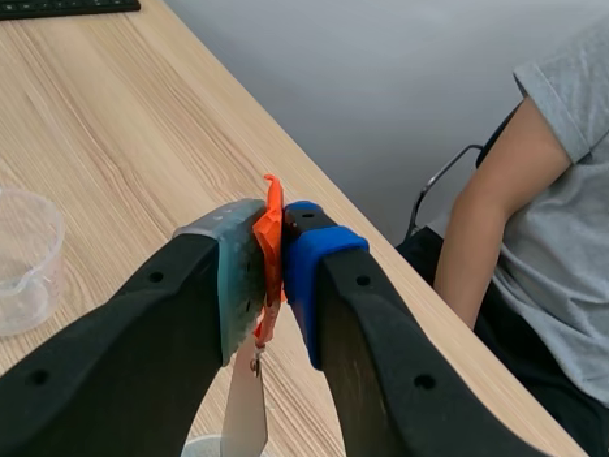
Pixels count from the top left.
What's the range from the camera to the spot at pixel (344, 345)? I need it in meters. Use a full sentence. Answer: The depth of the spot at pixel (344, 345) is 0.087 meters.
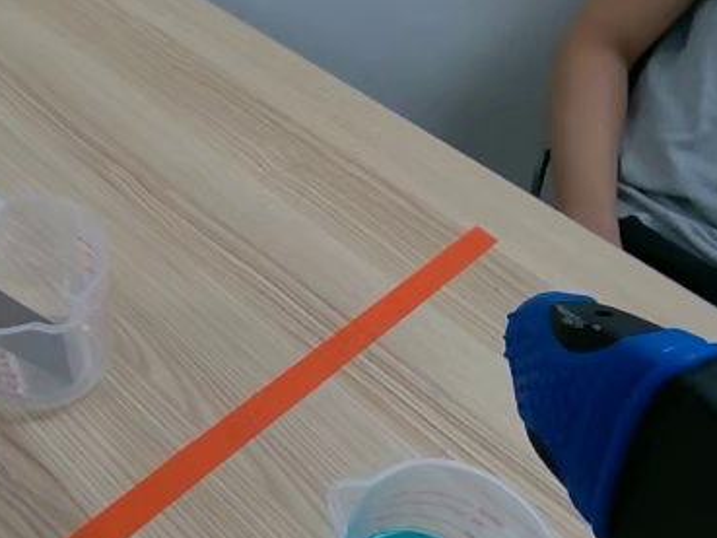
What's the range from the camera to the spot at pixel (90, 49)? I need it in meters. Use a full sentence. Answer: The depth of the spot at pixel (90, 49) is 0.636 meters.
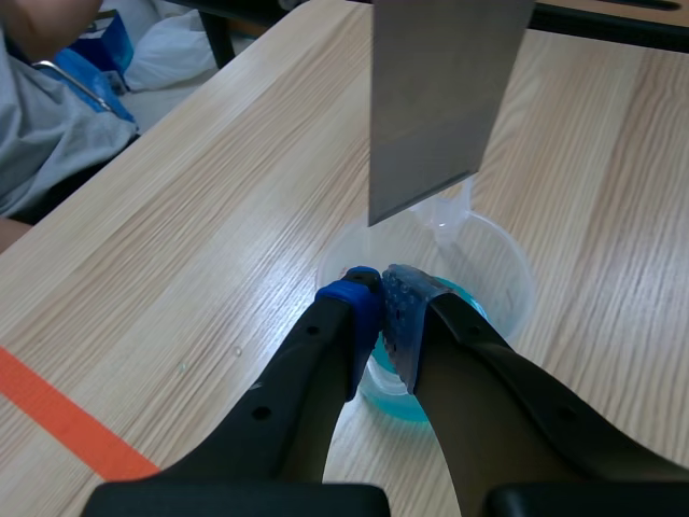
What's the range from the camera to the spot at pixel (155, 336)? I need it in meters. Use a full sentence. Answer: The depth of the spot at pixel (155, 336) is 0.281 meters.
